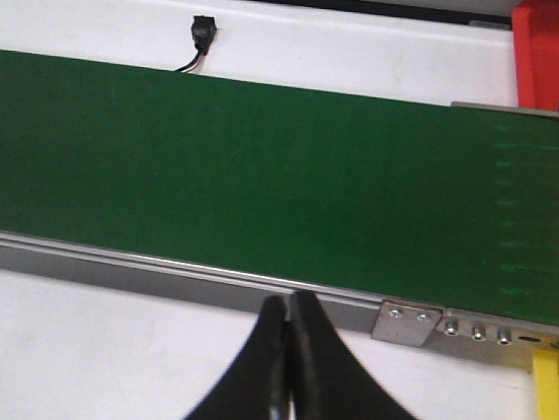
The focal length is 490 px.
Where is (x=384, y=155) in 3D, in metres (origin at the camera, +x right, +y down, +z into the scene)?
(0.071, -0.037, 0.332)

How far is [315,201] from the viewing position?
0.319m

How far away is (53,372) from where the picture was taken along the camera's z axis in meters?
0.345

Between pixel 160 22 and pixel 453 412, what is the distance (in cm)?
44.5

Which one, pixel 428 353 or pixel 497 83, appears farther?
pixel 497 83

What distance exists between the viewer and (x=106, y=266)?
0.327 meters

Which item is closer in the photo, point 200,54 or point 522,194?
point 522,194

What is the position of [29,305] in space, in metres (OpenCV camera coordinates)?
(-0.181, 0.069, 0.370)

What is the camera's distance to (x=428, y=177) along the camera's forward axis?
1.053 feet

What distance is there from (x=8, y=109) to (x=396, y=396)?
0.342 m

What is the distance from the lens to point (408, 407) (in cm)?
31.6

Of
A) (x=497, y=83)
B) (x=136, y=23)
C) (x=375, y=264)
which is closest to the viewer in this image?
(x=375, y=264)

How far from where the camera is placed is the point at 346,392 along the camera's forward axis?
75 millimetres

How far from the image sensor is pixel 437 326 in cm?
28.7

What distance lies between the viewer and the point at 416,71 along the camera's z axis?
0.457 metres

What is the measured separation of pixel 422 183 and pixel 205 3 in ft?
1.099

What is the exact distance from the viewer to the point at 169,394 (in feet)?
1.094

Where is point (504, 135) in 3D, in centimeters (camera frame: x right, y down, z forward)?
(15.2, -5.0, 33.1)

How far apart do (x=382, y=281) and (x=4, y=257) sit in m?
0.260

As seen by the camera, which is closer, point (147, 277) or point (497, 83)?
point (147, 277)

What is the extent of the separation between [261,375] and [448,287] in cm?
22.7

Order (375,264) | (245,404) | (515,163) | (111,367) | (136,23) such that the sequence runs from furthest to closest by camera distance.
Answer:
(136,23)
(111,367)
(515,163)
(375,264)
(245,404)

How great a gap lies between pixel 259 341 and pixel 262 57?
16.79 inches
